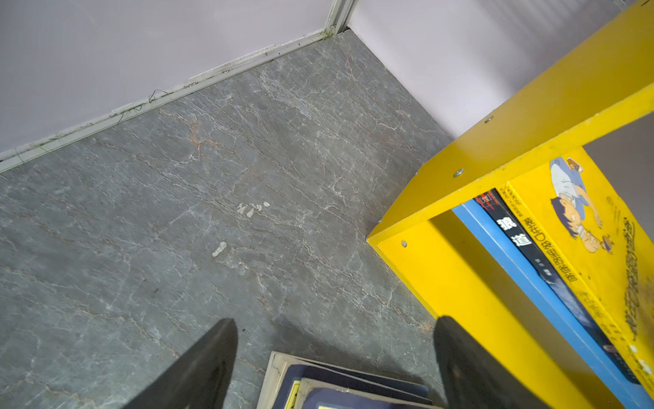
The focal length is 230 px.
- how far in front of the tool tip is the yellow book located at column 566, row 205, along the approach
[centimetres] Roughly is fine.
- 12 centimetres.
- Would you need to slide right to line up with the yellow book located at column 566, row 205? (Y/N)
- Y.
